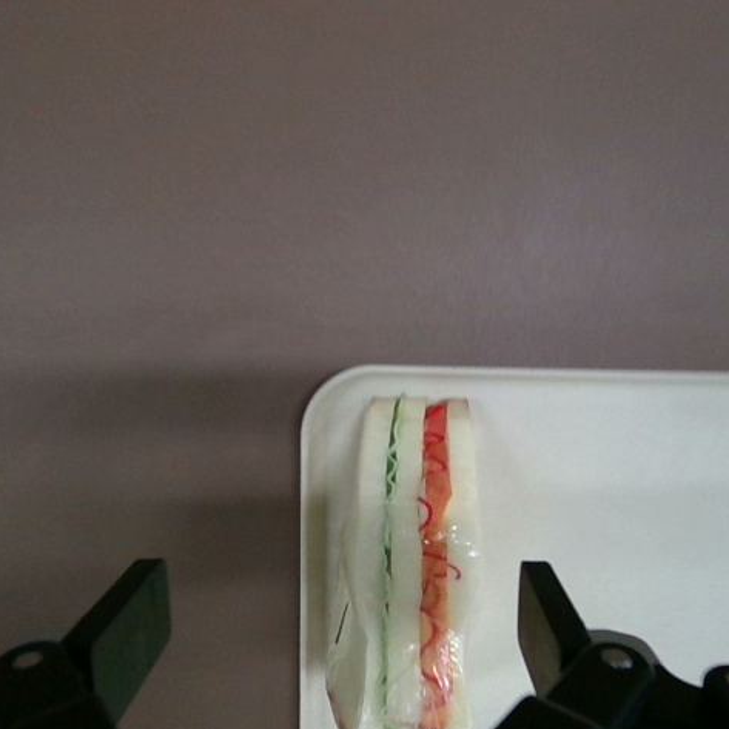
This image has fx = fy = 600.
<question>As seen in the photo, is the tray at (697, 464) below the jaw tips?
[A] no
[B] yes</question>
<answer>A</answer>
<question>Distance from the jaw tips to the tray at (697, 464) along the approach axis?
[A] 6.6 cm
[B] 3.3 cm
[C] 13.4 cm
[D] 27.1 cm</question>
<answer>C</answer>
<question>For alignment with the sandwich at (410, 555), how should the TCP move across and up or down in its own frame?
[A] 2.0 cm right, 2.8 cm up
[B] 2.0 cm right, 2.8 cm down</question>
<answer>B</answer>
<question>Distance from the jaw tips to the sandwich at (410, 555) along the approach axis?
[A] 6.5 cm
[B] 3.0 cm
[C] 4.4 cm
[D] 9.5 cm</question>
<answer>A</answer>
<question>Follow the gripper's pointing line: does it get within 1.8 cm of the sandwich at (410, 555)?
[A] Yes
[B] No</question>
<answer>B</answer>
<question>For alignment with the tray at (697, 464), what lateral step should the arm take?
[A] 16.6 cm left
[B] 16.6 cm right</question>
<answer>B</answer>
